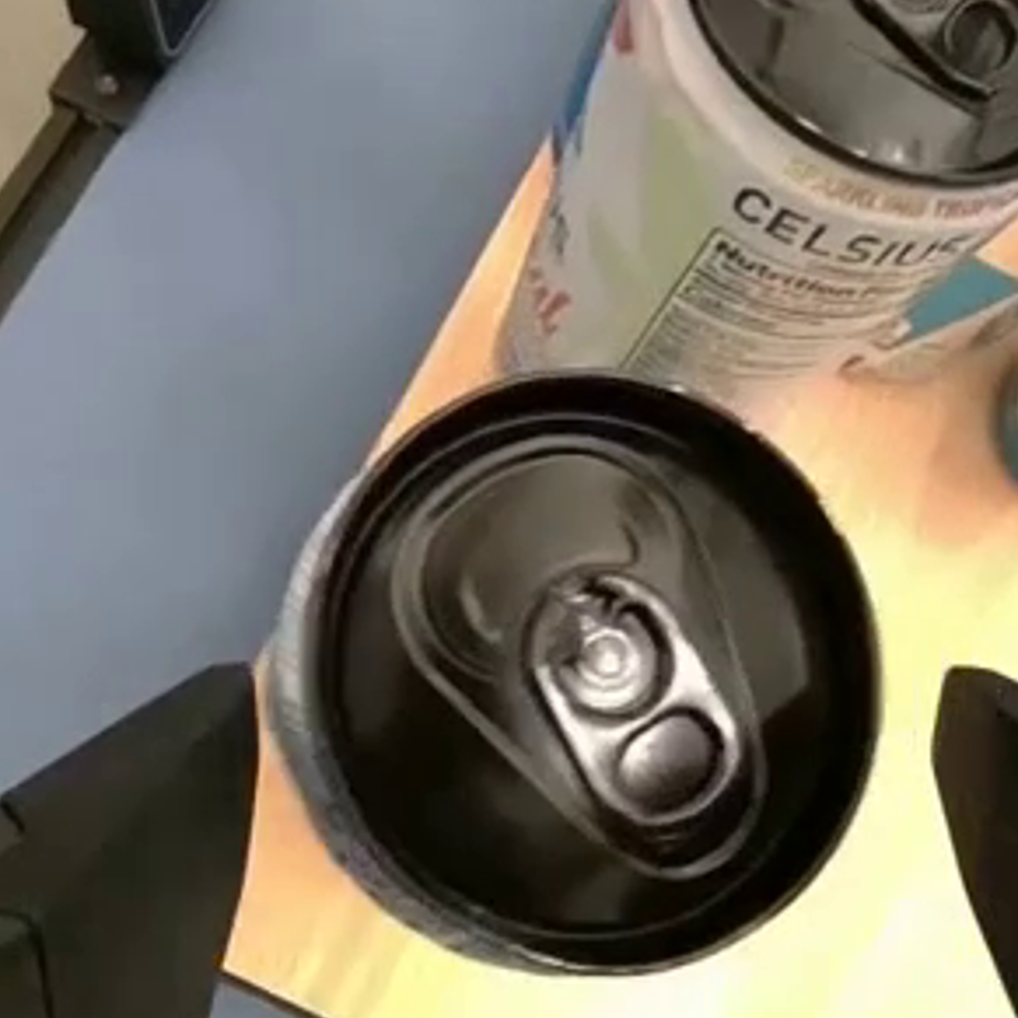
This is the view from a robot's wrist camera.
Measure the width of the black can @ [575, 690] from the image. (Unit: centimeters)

5.5 cm, roughly.

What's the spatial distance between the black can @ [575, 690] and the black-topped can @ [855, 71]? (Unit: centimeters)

roughly 7.5 cm

